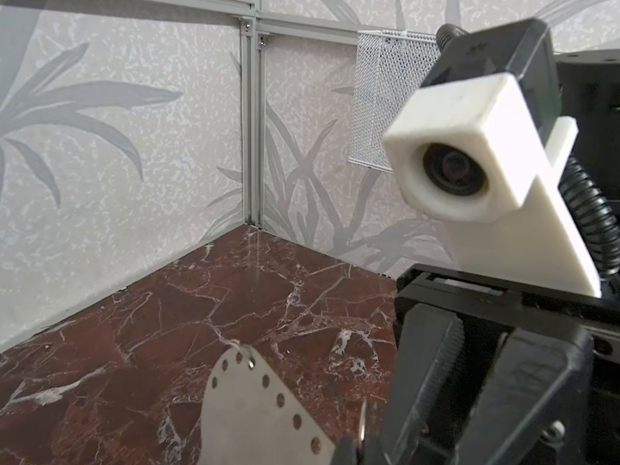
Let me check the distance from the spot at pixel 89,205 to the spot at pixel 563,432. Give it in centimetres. Approximately 63.0 cm.
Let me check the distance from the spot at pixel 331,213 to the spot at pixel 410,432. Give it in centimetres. Approximately 69.9 cm.
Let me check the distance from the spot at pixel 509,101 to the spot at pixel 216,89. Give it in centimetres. Approximately 71.4 cm.
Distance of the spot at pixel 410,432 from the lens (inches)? 4.4 in or so.
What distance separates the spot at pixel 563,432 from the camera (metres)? That's 0.105 m.
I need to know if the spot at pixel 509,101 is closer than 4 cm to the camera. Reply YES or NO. NO.
